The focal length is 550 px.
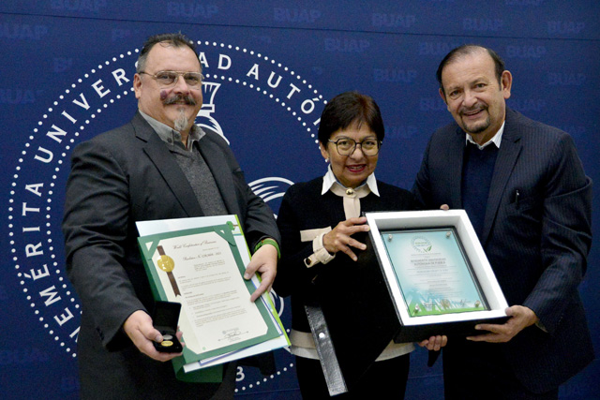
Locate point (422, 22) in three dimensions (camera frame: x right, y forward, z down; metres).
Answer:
(0.67, 3.01, -0.97)

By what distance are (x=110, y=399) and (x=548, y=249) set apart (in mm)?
1453

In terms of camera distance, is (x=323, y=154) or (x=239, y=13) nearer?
(x=323, y=154)

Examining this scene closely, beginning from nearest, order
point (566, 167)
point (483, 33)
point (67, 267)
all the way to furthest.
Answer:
point (67, 267)
point (566, 167)
point (483, 33)

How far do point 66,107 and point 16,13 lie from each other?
467mm

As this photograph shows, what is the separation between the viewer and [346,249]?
171cm

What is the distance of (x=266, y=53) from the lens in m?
2.81

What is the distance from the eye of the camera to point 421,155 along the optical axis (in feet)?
9.98

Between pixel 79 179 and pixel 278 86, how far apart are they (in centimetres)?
146

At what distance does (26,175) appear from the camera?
253 cm

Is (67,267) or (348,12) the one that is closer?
(67,267)

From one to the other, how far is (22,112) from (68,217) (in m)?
1.24

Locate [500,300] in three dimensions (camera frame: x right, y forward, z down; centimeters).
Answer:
(59, 163, 30)

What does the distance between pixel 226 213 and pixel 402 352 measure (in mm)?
776

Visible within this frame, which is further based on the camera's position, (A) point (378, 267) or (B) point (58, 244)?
(B) point (58, 244)

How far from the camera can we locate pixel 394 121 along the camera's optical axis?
118 inches

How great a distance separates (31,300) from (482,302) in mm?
1999

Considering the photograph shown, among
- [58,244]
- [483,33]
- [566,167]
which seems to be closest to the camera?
[566,167]

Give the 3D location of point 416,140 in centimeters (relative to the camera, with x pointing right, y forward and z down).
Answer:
(64, 303, -33)

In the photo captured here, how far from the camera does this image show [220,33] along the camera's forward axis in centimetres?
274

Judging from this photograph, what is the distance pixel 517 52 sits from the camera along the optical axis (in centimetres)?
312

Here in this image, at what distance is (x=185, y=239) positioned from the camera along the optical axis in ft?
5.09

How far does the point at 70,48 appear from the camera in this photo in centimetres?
258
